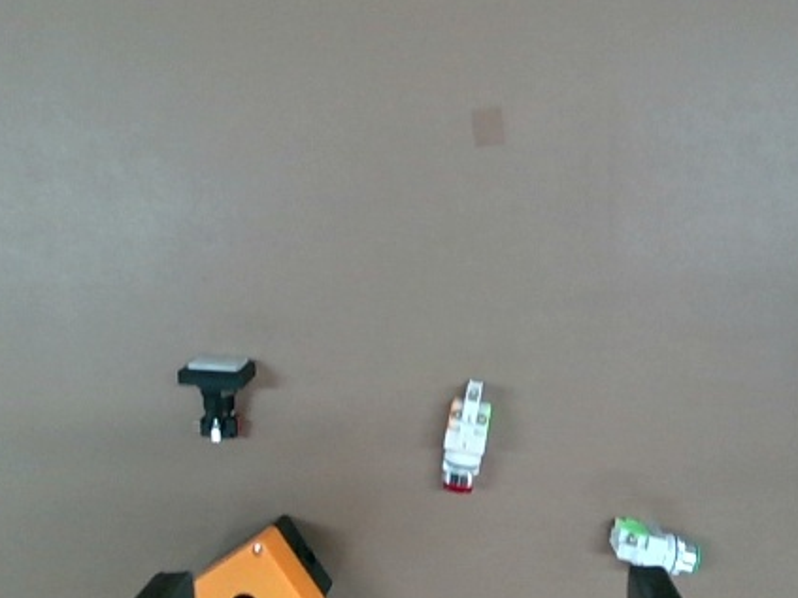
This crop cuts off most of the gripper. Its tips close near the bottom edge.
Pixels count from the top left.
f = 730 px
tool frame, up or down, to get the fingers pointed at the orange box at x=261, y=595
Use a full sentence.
In the gripper frame, pointing straight at the orange box at x=261, y=595 requires the gripper to move down.
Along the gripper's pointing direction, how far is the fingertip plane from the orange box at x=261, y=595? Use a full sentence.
The orange box at x=261, y=595 lies ahead of the gripper tips, along the gripper axis, by 34.4 centimetres.
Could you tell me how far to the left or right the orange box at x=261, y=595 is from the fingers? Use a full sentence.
Compared with the fingertips, the orange box at x=261, y=595 sits off to the side by 13.5 centimetres to the left.
